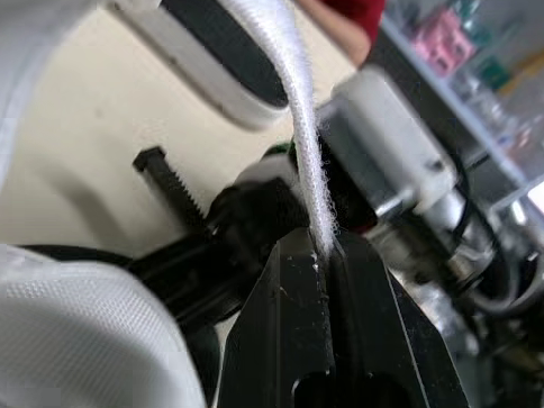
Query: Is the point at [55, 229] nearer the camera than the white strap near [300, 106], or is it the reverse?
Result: the white strap near [300, 106]
